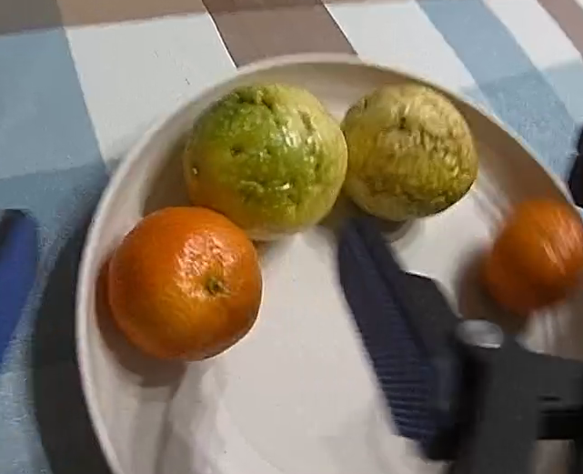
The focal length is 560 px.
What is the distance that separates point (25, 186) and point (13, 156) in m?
0.012

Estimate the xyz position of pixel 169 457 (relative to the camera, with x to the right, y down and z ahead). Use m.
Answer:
(-0.030, 0.062, 0.143)

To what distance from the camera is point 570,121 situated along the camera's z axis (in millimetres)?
299

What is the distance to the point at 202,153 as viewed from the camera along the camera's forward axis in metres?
0.155

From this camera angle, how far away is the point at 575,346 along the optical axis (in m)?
0.208

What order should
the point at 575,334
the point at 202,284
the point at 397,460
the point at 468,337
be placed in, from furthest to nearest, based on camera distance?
the point at 575,334 > the point at 397,460 > the point at 202,284 > the point at 468,337

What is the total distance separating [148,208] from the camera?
0.167 m

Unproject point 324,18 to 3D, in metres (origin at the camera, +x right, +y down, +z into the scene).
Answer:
(0.018, -0.104, 0.257)

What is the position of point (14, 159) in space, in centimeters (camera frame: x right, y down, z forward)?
(-9.1, -2.3, 16.8)

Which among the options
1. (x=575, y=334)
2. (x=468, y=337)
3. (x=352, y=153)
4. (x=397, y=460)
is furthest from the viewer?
(x=575, y=334)

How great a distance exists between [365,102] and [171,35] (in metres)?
0.087

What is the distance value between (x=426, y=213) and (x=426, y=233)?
22mm

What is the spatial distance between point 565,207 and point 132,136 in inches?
6.67

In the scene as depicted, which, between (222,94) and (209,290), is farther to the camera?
(222,94)

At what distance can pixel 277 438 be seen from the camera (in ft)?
0.522

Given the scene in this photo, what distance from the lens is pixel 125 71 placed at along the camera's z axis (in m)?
0.201

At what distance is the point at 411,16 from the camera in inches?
11.20

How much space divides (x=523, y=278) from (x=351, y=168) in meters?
0.076

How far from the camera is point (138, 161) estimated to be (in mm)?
158

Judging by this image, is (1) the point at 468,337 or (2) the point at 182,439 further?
(2) the point at 182,439

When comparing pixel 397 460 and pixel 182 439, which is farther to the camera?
pixel 397 460

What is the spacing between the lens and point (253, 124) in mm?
153
